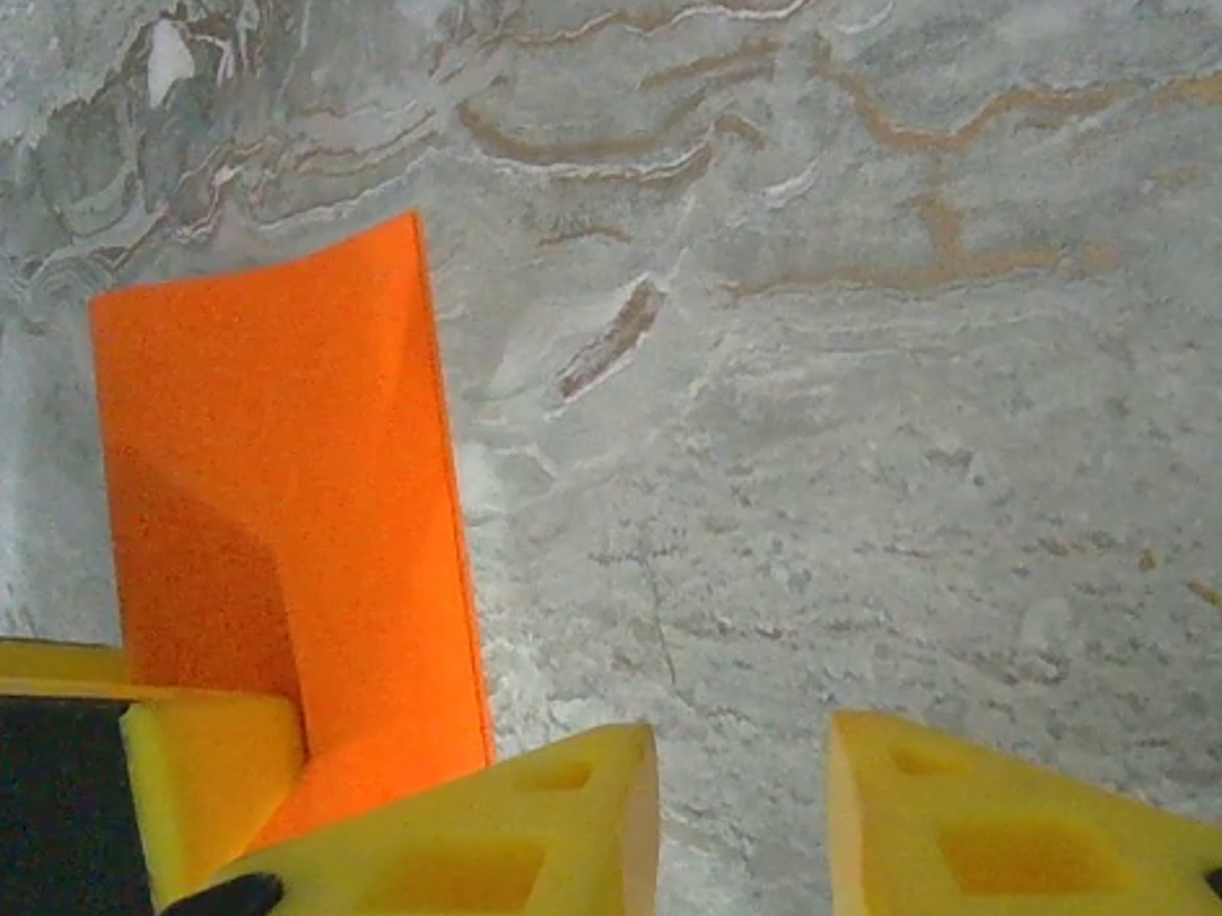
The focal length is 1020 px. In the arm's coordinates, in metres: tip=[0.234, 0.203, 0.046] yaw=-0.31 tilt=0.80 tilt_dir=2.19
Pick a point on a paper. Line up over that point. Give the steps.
Paper: pixel (291, 460)
Spot straight below the gripper: (914, 686)
Gap right in the picture ≈ -0.126 m
Gap up in the picture ≈ 0.023 m
Picture right, in the arm's axes = (cos(yaw), sin(yaw)) = (cos(-0.31), sin(-0.31)) = (0.952, -0.305)
Picture up, in the arm's axes = (-sin(yaw), cos(yaw)) = (0.305, 0.952)
Move = gap right * picture right + gap up * picture up = -0.126 * (0.952, -0.305) + 0.023 * (0.305, 0.952) = (-0.113, 0.060) m
Target = tip + move = (0.234, 0.203) + (-0.113, 0.060) = (0.121, 0.263) m
Distance to move = sqrt((-0.113)^2 + 0.060^2) = 0.128 m
Lined up before moving (within 0.02 m)? 0.128 >= 0.02, so no
